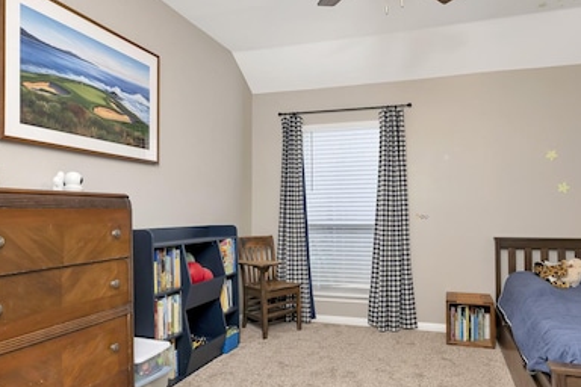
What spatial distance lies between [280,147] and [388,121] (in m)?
1.18

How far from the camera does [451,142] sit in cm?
418

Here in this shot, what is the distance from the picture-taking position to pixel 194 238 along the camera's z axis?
3.39 meters

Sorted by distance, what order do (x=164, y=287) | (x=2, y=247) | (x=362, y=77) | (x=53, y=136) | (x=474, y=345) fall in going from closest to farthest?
(x=2, y=247), (x=53, y=136), (x=164, y=287), (x=474, y=345), (x=362, y=77)

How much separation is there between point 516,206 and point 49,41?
12.7 feet

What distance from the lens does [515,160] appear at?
4011mm

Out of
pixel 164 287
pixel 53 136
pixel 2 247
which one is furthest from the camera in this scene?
pixel 164 287

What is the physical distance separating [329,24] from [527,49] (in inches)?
69.9

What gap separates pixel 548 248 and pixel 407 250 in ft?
3.96

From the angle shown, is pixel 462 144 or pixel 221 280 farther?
pixel 462 144

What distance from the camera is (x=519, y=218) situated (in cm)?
397

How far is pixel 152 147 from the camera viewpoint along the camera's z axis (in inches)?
121

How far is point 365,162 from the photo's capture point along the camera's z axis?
446cm

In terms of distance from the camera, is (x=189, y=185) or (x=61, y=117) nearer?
(x=61, y=117)

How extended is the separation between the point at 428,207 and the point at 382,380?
75.6 inches

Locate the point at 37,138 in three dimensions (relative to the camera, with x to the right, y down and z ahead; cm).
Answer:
(-131, -28, 221)

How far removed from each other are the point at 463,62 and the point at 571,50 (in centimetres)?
87

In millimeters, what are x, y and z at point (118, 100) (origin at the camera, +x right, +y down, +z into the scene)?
(-1109, -593, 2774)

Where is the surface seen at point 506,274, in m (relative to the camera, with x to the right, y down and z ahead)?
(2.00, 0.76, 3.94)

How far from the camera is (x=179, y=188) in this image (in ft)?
11.3

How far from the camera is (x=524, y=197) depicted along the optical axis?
13.0ft

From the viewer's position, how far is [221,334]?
332 cm

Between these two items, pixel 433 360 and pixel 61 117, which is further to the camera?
pixel 433 360
